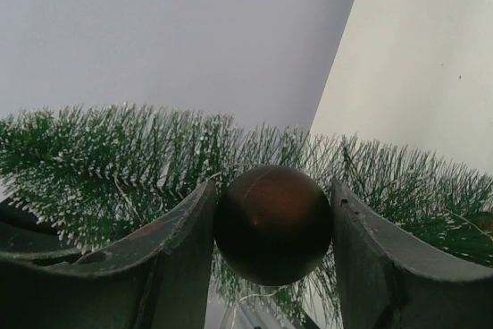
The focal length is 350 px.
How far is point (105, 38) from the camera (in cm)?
53.7
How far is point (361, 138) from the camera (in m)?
0.51
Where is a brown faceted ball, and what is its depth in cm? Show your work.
Position in the image: (272, 215)
Opposite edges: (231, 267), (315, 183)
Size in pixels = √((315 − 231)² + (267 − 183)²) = 119 px
Real size ≈ 4.8 cm
Distance from the camera = focal length × real size / size in pixels = 350 × 4.8 / 119 = 14.1 cm
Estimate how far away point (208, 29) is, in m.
0.60
